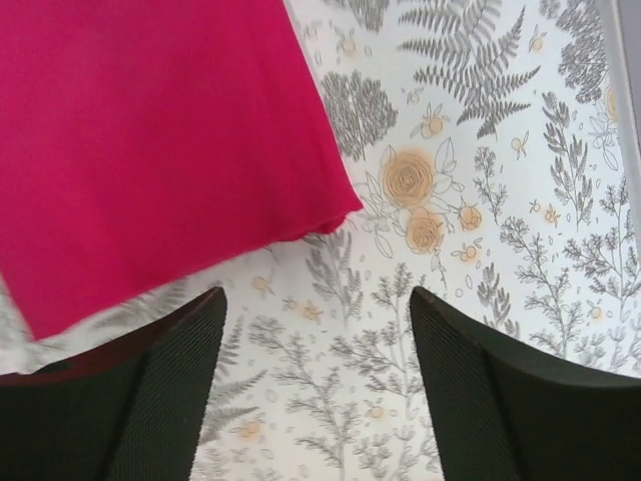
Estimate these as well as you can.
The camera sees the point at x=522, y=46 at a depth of 11.2 inches.
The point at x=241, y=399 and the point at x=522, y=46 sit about 12.8 inches from each other.
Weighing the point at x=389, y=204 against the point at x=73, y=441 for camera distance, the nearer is the point at x=73, y=441.
